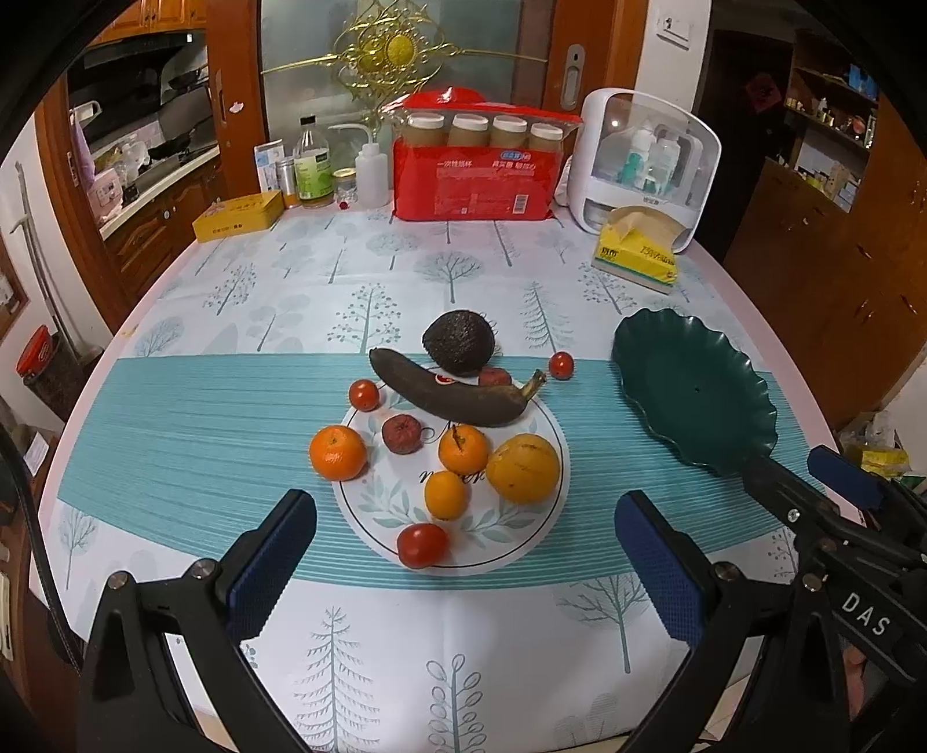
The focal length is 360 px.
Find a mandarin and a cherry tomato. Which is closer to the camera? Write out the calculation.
Mandarin: at (338, 452), depth ~ 25.1 cm
Cherry tomato: at (560, 366), depth ~ 34.0 cm
Depths: 25.1 < 34.0
Closer to the camera: mandarin
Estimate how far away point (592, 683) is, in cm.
17.9
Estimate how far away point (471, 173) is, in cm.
48.9
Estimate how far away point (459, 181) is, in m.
0.499
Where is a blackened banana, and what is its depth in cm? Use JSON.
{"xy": [455, 397], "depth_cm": 29.4}
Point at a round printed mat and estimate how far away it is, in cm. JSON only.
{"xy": [510, 538], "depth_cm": 25.2}
